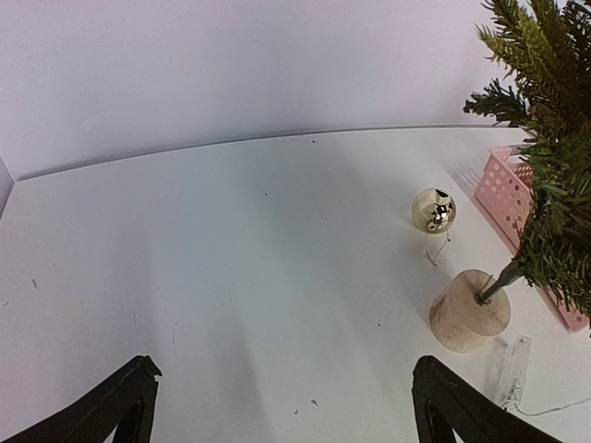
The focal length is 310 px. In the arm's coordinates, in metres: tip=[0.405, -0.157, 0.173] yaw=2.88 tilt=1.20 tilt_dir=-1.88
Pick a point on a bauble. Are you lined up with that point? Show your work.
Bauble: at (433, 210)
Where the gripper would land if lowered vertically: (263, 424)
Offset right in the picture ≈ 0.187 m
Offset up in the picture ≈ 0.216 m
Picture right, in the arm's axes = (cos(yaw), sin(yaw)) = (cos(2.88), sin(2.88)) = (-0.966, 0.259)
Picture up, in the arm's axes = (-sin(yaw), cos(yaw)) = (-0.259, -0.966)
Move = offset right × picture right + offset up × picture up = 0.187 × (-0.966, 0.259) + 0.216 × (-0.259, -0.966) = (-0.237, -0.160) m
Goal = tip + move = (0.405, -0.157) + (-0.237, -0.160) = (0.168, -0.317) m
Distance to move = √((-0.237)² + (-0.160)²) = 0.286 m
Lined up (within 0.02 m)? 0.286 ≥ 0.02, so no
